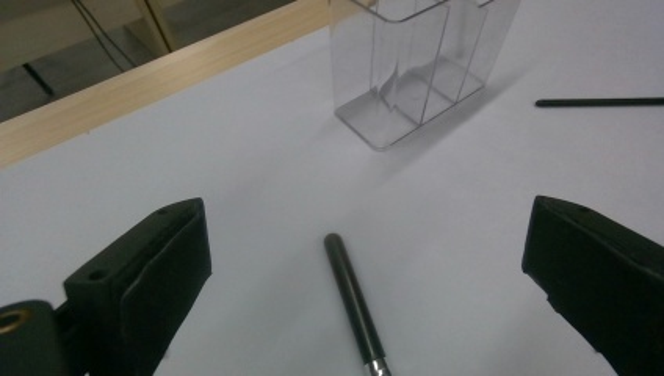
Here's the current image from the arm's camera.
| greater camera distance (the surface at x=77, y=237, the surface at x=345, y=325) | surface at x=77, y=237 |
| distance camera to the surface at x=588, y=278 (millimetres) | 71 |
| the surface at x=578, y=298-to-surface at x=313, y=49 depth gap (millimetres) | 251 |
